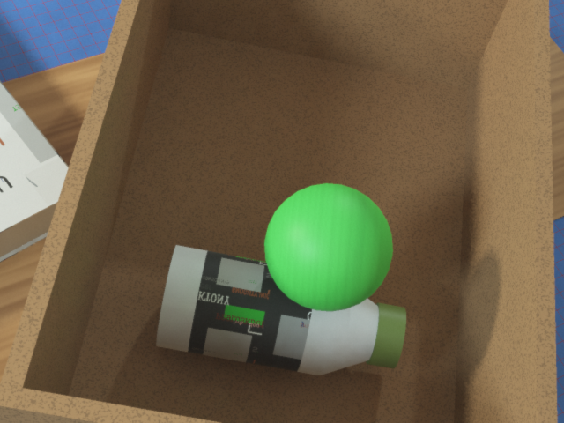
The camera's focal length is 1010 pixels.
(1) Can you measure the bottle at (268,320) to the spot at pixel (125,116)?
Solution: The direct distance between the bottle at (268,320) and the spot at pixel (125,116) works out to 4.7 in.
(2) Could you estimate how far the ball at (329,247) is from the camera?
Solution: The camera is separated from the ball at (329,247) by 16.6 in.
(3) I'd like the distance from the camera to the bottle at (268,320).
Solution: The bottle at (268,320) has a depth from the camera of 18.1 in.
